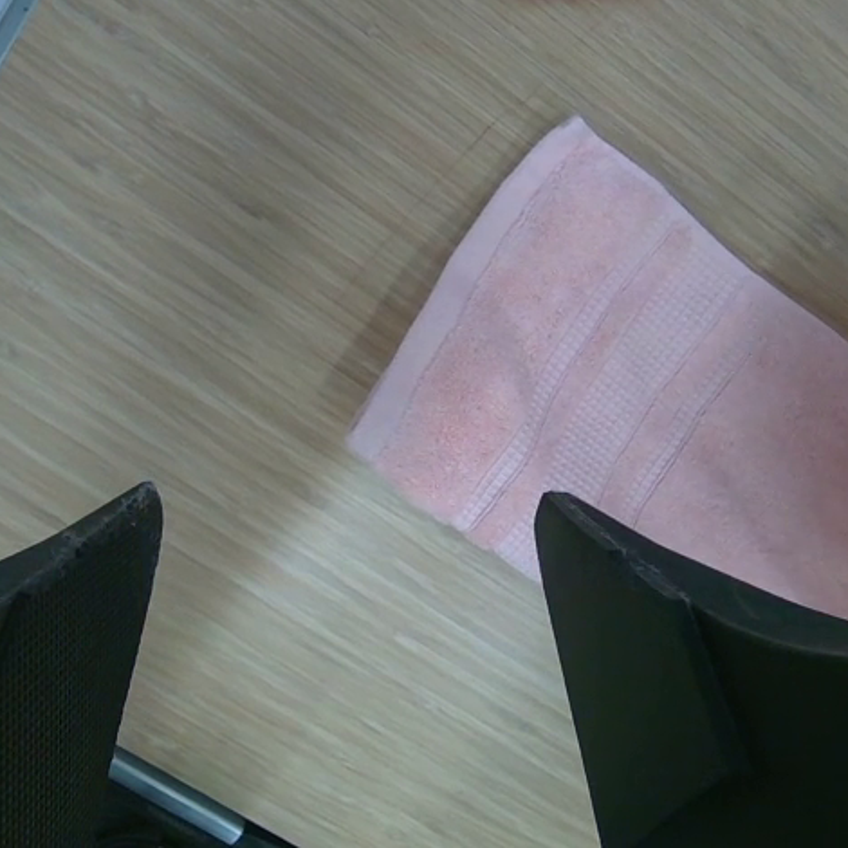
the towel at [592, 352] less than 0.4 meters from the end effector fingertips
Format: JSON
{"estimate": true}

